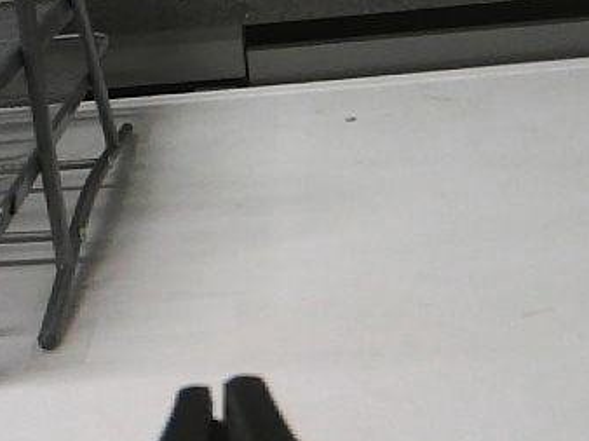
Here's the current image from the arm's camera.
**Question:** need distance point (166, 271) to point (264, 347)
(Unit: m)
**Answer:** Straight line: 0.099 metres.

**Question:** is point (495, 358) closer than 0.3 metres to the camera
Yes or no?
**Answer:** no

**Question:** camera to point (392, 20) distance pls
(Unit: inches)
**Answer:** I'd estimate 27.5 inches.

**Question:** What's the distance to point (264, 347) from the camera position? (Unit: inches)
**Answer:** Its depth is about 16.7 inches.

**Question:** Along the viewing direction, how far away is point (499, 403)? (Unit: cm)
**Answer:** The depth is 37.9 centimetres.

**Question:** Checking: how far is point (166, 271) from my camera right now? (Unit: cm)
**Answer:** The depth is 49.6 centimetres.

